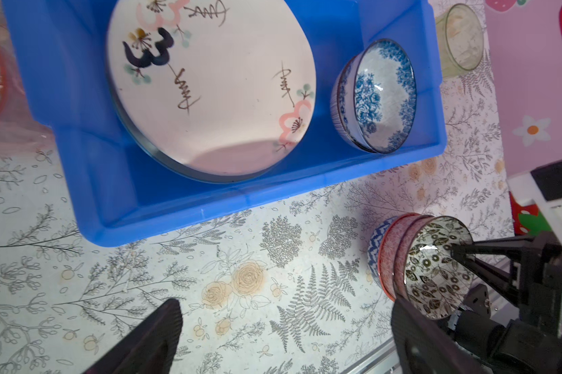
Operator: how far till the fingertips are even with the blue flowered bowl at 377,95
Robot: 26.0 cm
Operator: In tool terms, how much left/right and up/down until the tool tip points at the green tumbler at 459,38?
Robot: 23.1 cm to the right, 11.2 cm up
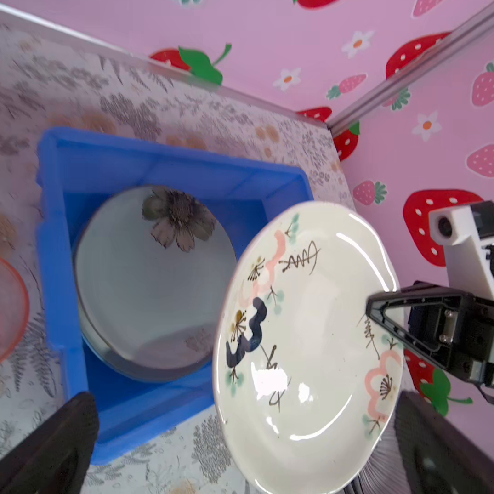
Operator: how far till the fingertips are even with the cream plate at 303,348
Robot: 11.1 cm
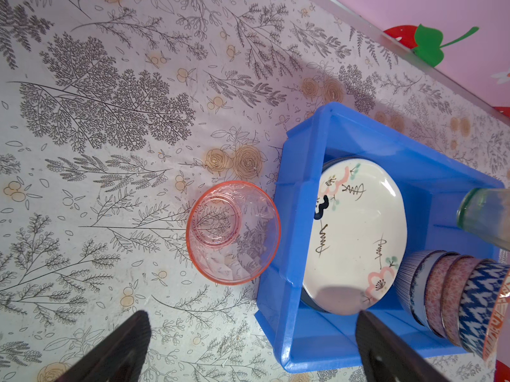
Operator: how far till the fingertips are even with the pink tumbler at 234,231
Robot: 16.7 cm
